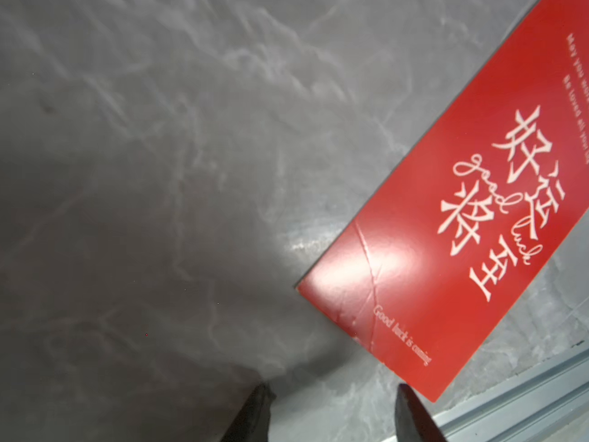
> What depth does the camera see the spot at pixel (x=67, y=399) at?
80 millimeters
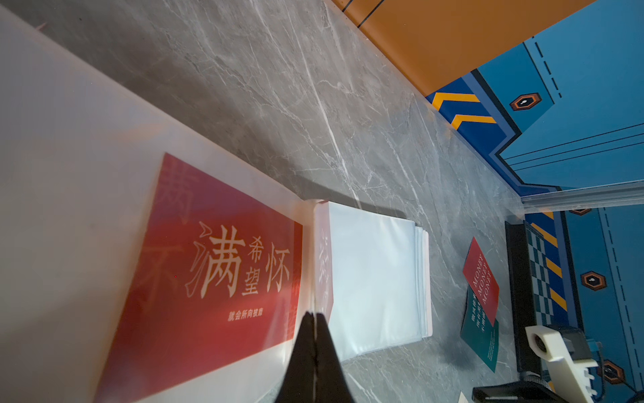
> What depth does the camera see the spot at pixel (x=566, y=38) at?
336 millimeters
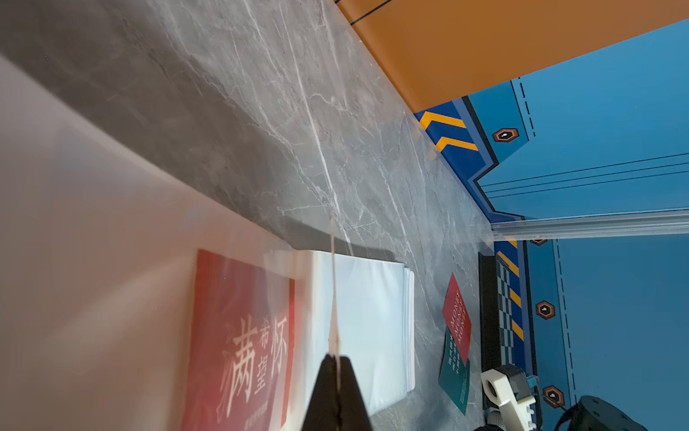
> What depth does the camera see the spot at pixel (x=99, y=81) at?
156 millimeters
